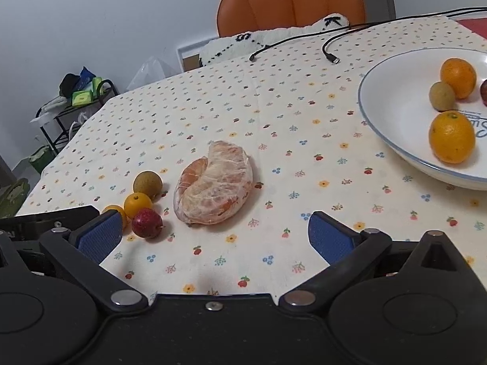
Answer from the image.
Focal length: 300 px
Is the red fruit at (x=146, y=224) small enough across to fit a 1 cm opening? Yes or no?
No
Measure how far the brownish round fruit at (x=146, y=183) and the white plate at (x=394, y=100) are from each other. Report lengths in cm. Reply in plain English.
The direct distance between the brownish round fruit at (x=146, y=183) and the white plate at (x=394, y=100) works out to 24.1 cm.
